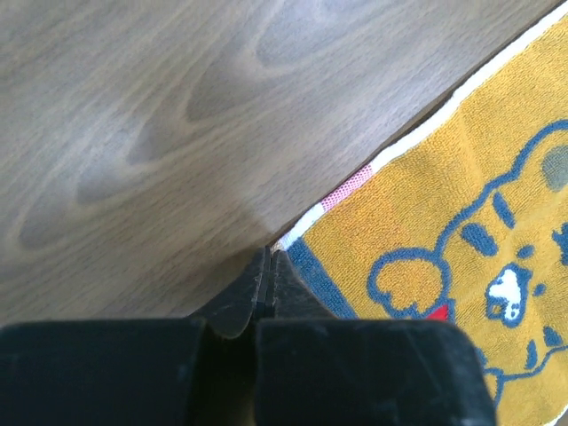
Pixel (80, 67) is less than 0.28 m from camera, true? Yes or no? Yes.
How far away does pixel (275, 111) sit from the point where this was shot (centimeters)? 14.2 cm.
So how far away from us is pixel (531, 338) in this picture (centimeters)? 22.2 cm.
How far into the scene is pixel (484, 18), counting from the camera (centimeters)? 15.9 cm.
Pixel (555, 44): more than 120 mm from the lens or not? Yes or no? Yes.
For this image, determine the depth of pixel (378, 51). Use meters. 0.148 m.
